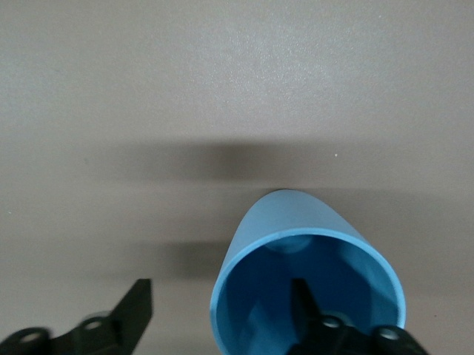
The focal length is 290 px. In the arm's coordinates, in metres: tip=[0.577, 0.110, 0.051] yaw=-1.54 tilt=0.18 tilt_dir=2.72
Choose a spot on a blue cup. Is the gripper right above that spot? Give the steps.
Blue cup: pixel (364, 290)
Going straight down, the gripper lands at: (221, 289)
Gap right in the picture ≈ 0.076 m
Gap up in the picture ≈ 0.009 m
Picture right, in the arm's axes = (cos(yaw), sin(yaw)) = (cos(-1.54), sin(-1.54)) = (0.031, -1.000)
Picture up, in the arm's axes = (-sin(yaw), cos(yaw)) = (1.000, 0.031)
Move = gap right * picture right + gap up * picture up = 0.076 * (0.031, -1.000) + 0.009 * (1.000, 0.031) = (0.011, -0.076) m
Target = tip + move = (0.577, 0.110) + (0.011, -0.076) = (0.588, 0.034) m
Length of the move = sqrt(0.011^2 + (-0.076)^2) = 0.077 m
Lined up (within 0.02 m)? 0.077 >= 0.02, so no
